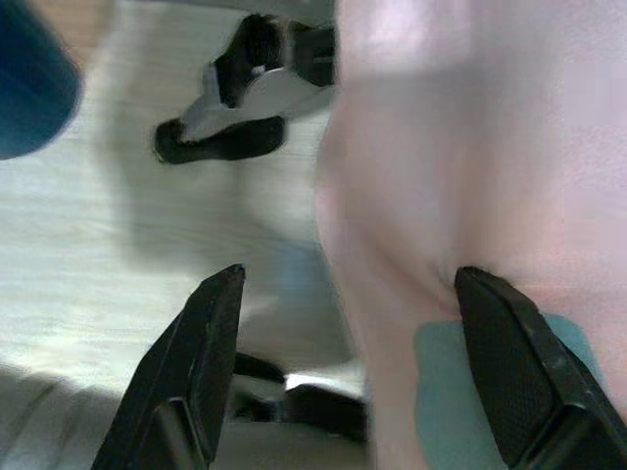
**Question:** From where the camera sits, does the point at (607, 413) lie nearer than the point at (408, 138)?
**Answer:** yes

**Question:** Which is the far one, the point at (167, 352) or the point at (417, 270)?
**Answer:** the point at (417, 270)

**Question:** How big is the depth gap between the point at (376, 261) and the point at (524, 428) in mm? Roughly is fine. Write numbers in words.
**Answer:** forty-five millimetres

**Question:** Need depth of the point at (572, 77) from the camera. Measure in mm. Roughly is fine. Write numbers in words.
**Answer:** ninety-four millimetres

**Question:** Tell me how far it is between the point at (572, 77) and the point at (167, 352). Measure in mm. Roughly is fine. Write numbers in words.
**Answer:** one hundred ten millimetres

